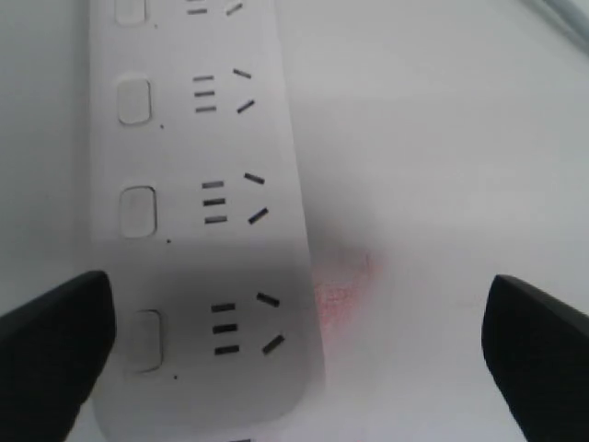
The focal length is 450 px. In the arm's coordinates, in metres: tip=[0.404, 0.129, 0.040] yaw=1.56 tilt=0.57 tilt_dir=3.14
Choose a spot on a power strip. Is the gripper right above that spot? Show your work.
Power strip: at (240, 277)
Spot straight below the gripper: (296, 325)
Offset right in the image ≈ -0.019 m
Offset up in the image ≈ 0.015 m
Image right, in the arm's axes = (cos(yaw), sin(yaw)) = (cos(1.56), sin(1.56)) = (0.011, 1.000)
Image up, in the arm's axes = (-sin(yaw), cos(yaw)) = (-1.000, 0.011)
Move = offset right × image right + offset up × image up = -0.019 × (0.011, 1.000) + 0.015 × (-1.000, 0.011) = (-0.015, -0.019) m
Goal = tip + move = (0.404, 0.129) + (-0.015, -0.019) = (0.389, 0.110) m
Distance to move = √((-0.015)² + (-0.019)²) = 0.024 m
Lined up (within 0.02 m)? 0.024 ≥ 0.02, so no
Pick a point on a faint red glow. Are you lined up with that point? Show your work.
Faint red glow: at (340, 290)
Spot straight below the gripper: (296, 325)
Offset right in the image ≈ 0.019 m
Offset up in the image ≈ 0.012 m
Image right, in the arm's axes = (cos(yaw), sin(yaw)) = (cos(1.56), sin(1.56)) = (0.011, 1.000)
Image up, in the arm's axes = (-sin(yaw), cos(yaw)) = (-1.000, 0.011)
Move = offset right × image right + offset up × image up = 0.019 × (0.011, 1.000) + 0.012 × (-1.000, 0.011) = (-0.012, 0.019) m
Goal = tip + move = (0.404, 0.129) + (-0.012, 0.019) = (0.392, 0.148) m
Distance to move = √((-0.012)² + 0.019²) = 0.022 m
Lined up (within 0.02 m)? 0.022 ≥ 0.02, so no
